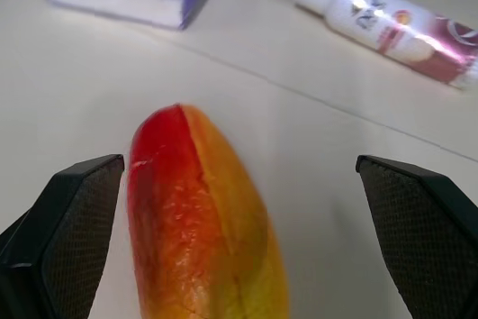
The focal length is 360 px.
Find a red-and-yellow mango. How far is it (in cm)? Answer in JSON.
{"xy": [205, 240], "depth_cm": 10.4}
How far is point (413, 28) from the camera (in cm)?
24.2
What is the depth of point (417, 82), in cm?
25.2
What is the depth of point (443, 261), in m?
0.066
